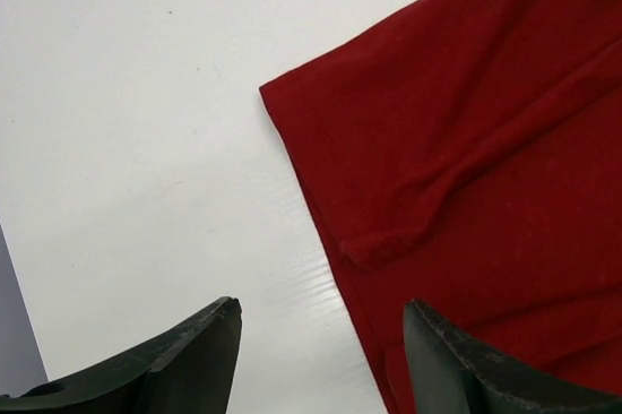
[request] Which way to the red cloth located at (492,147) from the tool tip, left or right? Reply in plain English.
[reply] The red cloth lies to the gripper's right.
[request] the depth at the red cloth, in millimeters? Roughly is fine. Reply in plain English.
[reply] The red cloth appears at a camera distance of 219 mm.
